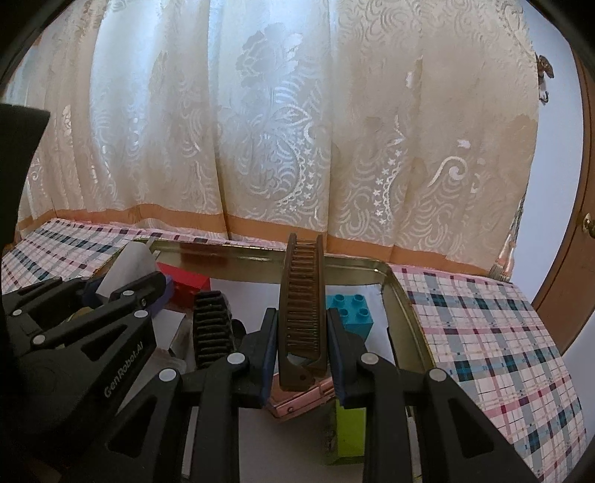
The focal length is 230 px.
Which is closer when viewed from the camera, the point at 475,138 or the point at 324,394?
the point at 324,394

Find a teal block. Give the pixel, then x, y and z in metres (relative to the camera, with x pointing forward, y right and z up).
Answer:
[351, 311], at (0.169, 0.040, -0.042)

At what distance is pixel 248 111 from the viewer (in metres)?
0.233

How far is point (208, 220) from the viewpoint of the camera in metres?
0.324

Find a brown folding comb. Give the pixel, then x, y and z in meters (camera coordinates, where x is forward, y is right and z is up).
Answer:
(303,308), at (0.115, 0.002, -0.027)

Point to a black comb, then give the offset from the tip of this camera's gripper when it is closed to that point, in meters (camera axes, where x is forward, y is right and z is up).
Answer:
(211, 327), offset (0.010, -0.060, -0.011)

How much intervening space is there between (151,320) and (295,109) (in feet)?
0.803

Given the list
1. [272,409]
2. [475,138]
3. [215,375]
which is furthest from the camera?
[475,138]

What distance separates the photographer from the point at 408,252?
0.305m

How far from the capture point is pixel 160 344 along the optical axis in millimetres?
132

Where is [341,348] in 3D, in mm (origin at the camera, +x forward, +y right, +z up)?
(84, 16, -36)

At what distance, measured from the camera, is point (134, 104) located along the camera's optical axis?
247 millimetres

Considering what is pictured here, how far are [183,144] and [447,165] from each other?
0.341 metres

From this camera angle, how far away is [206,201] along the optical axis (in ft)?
1.007

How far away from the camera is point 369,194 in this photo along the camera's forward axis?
0.890 feet

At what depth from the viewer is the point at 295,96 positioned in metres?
0.210

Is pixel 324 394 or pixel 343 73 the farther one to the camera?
pixel 343 73

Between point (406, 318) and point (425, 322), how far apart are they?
76 mm

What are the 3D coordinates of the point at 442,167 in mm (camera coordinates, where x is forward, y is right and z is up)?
(225, 174, 108)

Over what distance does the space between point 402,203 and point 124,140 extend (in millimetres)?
456

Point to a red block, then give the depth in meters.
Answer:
(185, 283), 0.183 meters
